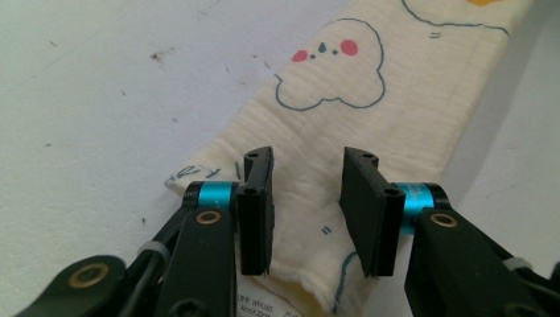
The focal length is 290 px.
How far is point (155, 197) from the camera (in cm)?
11.9
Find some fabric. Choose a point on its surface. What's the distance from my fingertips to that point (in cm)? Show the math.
Where the fingertips would meet: pixel (304, 177), depth ≈ 11.4 cm
Fabric: pixel (374, 91), depth ≈ 11.3 cm
Forward = object depth - fingertip depth = 11.3 - 11.4 = -0.1 cm
Right of the fingertips ≈ 2.7 cm
Down from the fingertips ≈ -3.4 cm
Straight-line distance = √(forward² + right² + down²) = √((-0.1)² + 2.7² + (-3.4)²) = 4.3 cm
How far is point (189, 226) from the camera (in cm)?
6.7
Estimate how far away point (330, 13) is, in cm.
17.6
